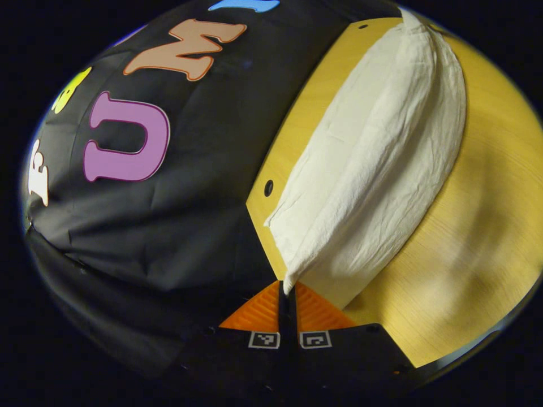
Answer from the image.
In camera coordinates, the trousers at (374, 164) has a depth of eleven centimetres.
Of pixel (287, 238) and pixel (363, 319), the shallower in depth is pixel (363, 319).
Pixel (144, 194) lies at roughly forty-seven centimetres from the camera.
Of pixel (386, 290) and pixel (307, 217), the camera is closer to pixel (386, 290).
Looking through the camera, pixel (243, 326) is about seven centimetres away.
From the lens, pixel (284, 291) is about twelve centimetres away.
